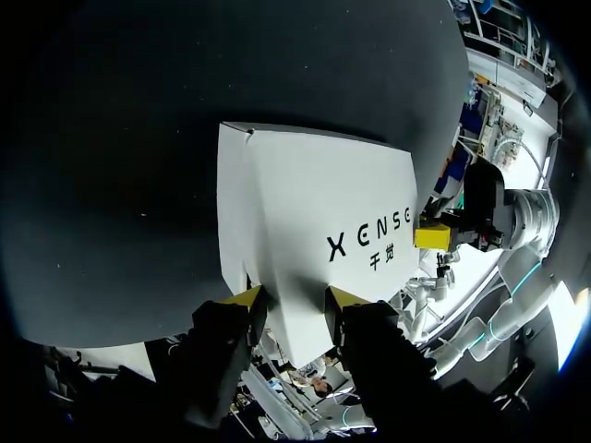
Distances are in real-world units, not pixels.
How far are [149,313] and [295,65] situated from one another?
0.26 meters

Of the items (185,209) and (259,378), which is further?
(259,378)

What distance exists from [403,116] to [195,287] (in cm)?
32.6

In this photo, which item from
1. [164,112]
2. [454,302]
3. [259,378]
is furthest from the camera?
[454,302]

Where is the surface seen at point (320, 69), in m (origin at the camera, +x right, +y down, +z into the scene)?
(0.018, -0.114, 0.118)

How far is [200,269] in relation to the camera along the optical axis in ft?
0.52

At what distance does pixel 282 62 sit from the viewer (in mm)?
100

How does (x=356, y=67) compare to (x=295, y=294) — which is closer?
(x=295, y=294)

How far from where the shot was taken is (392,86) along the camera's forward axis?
0.17 meters

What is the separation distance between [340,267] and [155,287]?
16.1 cm

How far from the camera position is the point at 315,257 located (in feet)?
0.34

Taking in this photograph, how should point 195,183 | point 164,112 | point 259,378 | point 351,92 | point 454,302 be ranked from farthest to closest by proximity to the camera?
point 454,302
point 259,378
point 351,92
point 195,183
point 164,112

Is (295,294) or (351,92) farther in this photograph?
(351,92)

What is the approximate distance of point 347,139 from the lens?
4.71 inches

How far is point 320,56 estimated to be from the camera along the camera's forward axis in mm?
111

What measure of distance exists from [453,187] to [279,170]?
15.643ft

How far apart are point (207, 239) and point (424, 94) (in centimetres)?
36.0

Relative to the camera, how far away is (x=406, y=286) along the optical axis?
5.766 ft

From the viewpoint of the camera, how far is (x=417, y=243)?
0.17 meters

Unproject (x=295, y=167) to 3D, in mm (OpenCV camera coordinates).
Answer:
(-1, -25, 95)

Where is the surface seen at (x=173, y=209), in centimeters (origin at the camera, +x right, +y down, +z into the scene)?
(-8.6, -0.5, 11.5)

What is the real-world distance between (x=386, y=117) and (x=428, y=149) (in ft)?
0.75

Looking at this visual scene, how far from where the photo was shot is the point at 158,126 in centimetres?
8.2
